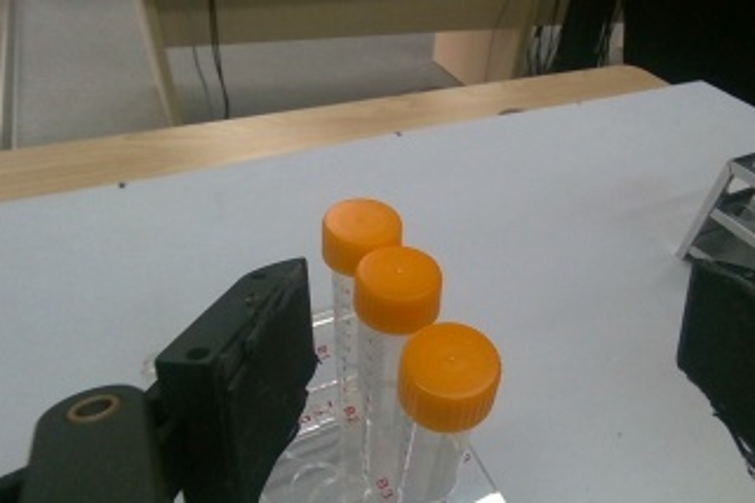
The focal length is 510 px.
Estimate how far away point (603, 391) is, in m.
0.253
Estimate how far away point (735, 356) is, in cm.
8.6
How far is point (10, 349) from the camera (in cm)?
22.8
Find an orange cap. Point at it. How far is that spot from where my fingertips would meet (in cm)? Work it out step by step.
Where the fingertips would meet: at (489, 291), depth: about 11.2 cm
Orange cap: at (450, 360), depth: about 10.3 cm
Ahead = object depth - fingertip depth = 10.3 - 11.2 = -0.9 cm
Right of the fingertips: about -0.9 cm
Down from the fingertips: about 1.4 cm
Straight-line distance = sqrt(ahead^2 + right^2 + down^2) = sqrt((-0.9)^2 + (-0.9)^2 + 1.4^2) = 1.9 cm
